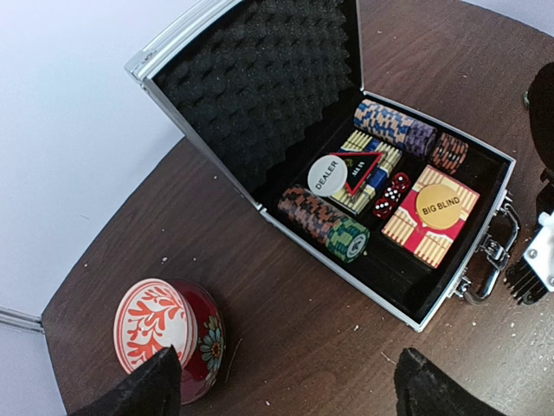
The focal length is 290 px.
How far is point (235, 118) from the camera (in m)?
0.23
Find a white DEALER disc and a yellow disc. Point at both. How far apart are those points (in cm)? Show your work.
White DEALER disc: pixel (327, 173), depth ≈ 30.6 cm
Yellow disc: pixel (437, 203), depth ≈ 25.7 cm
Difference across the image ≈ 10.8 cm
Depth difference = 30.6 - 25.7 = 4.9 cm
Straight-line distance = √(difference across the image² + depth difference²) = √(10.8² + 4.9²) = 11.9 cm
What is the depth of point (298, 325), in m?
0.29
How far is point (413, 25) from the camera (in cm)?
42.0
